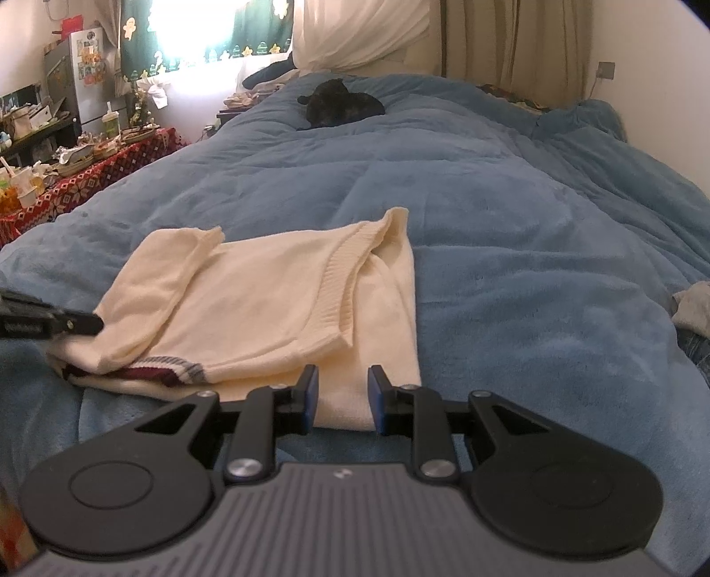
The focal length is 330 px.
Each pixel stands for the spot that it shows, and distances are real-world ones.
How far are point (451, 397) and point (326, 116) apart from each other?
107.2cm

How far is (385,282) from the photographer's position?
0.756 ft

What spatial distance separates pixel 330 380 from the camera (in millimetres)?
176

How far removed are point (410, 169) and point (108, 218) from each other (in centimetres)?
47.1

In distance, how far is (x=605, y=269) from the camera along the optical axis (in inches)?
8.68

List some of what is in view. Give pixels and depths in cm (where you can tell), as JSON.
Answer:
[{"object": "red patterned cloth", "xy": [89, 172], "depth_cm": 95.3}, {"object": "cuff", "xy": [164, 366], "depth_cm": 17.9}, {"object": "grey garment", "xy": [694, 306]}, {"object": "sweater", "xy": [266, 301], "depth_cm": 24.0}]

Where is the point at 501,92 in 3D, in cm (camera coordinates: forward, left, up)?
(128.5, -80.3, 102.0)

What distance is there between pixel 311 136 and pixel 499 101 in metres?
0.95

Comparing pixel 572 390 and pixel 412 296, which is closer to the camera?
pixel 572 390

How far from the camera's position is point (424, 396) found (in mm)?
91

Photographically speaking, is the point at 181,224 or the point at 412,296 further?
the point at 181,224

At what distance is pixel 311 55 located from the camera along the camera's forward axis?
4.724 feet

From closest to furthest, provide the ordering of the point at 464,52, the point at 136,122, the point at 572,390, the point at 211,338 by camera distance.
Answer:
the point at 572,390
the point at 211,338
the point at 464,52
the point at 136,122

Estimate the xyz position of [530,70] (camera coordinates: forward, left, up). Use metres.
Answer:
(1.176, -0.954, 1.136)

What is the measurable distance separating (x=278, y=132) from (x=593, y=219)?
844mm

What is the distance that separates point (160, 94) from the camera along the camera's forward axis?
1.84m

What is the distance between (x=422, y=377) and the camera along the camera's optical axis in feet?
0.57

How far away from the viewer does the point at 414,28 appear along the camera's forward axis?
1.25 metres
